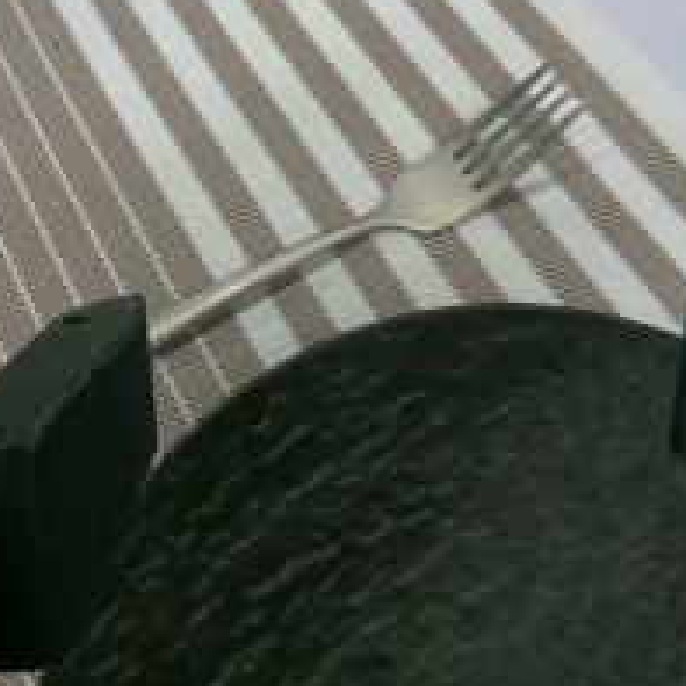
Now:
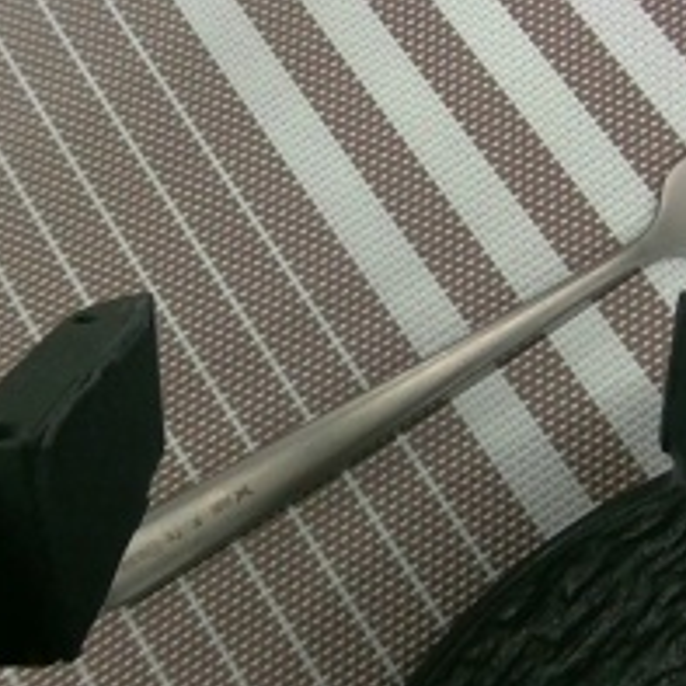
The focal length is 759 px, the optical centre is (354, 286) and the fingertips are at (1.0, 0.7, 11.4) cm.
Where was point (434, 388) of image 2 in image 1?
[224, 305]
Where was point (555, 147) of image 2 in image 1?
[323, 163]
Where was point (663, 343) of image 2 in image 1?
[381, 285]
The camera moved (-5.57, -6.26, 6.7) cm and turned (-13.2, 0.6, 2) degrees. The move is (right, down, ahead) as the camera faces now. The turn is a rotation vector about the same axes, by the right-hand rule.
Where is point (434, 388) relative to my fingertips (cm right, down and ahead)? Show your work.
Match in image 1: (224, 305)
Lens distortion: small
With the camera's turn undone = (224, 305) rotated by (13.2, -0.6, -2) degrees = (211, 133)
Parallax in y = 133 - 388 = -255 px
Pixels from centre = 133 - 286 = -153 px
Depth = (focal length · move down - pixels from centre · move ahead) / parallax = (759 · (-6.26) - (-153) · 6.7) / (-255) = (-4751.34 - (-1025.1)) / (-255) = -3726.24 / (-255) = 14.6 cm
Right of the camera = (x - centre x) · depth / focal length = (434 - 354) · 14.6 / 759 = 1.5 cm
Down from the camera = (y - centre y) · depth / focal length = (388 - 286) · 14.6 / 759 = 2.0 cm
From the fingertips = (right, down, depth) - fingertips = (1.5, 2.0, 14.6) - (1.0, 0.7, 11.4) = (0.5, 1.3, 3.2) cm
If I closed now, would that point be between the fingertips? no
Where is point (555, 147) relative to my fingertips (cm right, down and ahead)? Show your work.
Match in image 1: (323, 163)
Lens distortion: small
With the camera's turn undone = (323, 163) rotated by (13.2, -0.6, -2) degrees = (305, -26)
Parallax in x = 305 - 555 = -250 px
Pixels from centre = 305 - 354 = -49 px
Depth = (focal length · move right - pixels from centre · move ahead) / parallax = (759 · (-5.57) - (-49) · 6.7) / (-250) = (-4227.63 - (-328.3)) / (-250) = -3899.33 / (-250) = 15.6 cm
Right of the camera = (x - centre x) · depth / focal length = (555 - 354) · 15.6 / 759 = 4.1 cm
Down from the camera = (y - centre y) · depth / focal length = (147 - 286) · 15.6 / 759 = -2.9 cm
From the fingertips = (right, down, depth) - fingertips = (4.1, -2.9, 15.6) - (1.0, 0.7, 11.4) = (3.1, -3.6, 4.2) cm
If I closed now, would that point be between the fingertips? no
